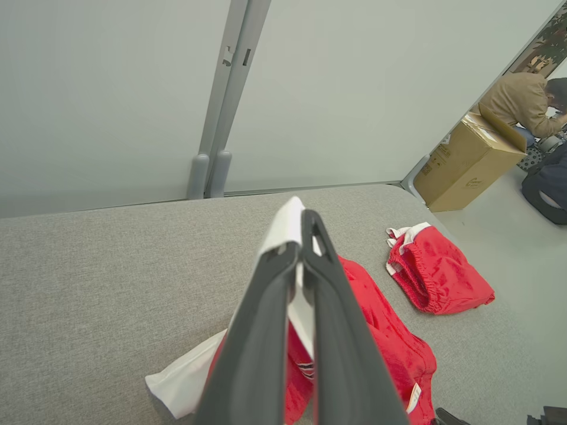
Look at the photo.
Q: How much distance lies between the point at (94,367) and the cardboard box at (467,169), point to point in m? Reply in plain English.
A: Between the point at (94,367) and the cardboard box at (467,169), the distance is 1.39 m.
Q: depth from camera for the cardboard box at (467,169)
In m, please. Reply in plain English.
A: The estimated depth of the cardboard box at (467,169) from the camera is 1.21 m.
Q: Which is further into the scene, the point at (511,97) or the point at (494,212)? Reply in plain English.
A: Between the point at (511,97) and the point at (494,212), the more distant from the lens is the point at (511,97).
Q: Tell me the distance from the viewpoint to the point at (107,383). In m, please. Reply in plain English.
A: The camera sees the point at (107,383) at a depth of 0.23 m.
